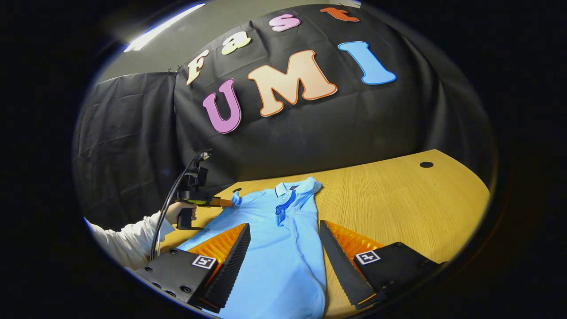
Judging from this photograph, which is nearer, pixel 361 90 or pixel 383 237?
pixel 383 237

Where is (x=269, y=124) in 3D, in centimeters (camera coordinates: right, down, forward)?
(-6.2, -20.5, 62.6)

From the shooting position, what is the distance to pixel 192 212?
31.7cm

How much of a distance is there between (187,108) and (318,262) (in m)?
1.15

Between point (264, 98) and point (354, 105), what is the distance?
39.1cm

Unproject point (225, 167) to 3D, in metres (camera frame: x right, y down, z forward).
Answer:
(-0.348, 0.023, 0.814)

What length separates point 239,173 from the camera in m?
0.80

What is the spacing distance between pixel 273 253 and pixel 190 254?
21.4 centimetres

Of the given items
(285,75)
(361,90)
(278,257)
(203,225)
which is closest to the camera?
(278,257)

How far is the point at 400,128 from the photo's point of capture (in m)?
0.42

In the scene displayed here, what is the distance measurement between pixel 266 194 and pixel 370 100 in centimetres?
59.8

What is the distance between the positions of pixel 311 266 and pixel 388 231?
0.16 meters

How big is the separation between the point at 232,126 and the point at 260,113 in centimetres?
17.9

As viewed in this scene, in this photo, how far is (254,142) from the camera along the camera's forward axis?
0.69 metres

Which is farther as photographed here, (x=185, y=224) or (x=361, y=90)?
(x=361, y=90)

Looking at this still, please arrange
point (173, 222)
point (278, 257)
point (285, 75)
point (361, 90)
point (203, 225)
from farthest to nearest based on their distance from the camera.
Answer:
point (285, 75), point (361, 90), point (203, 225), point (173, 222), point (278, 257)

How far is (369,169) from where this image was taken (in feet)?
1.48

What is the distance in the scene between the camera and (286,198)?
40.6 cm

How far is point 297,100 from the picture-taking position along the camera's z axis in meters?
0.54

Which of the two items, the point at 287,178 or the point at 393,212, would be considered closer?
the point at 393,212

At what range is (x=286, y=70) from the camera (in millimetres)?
510

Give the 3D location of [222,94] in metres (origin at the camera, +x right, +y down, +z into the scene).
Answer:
(-0.332, -0.435, 0.648)

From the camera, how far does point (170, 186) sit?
0.76 m
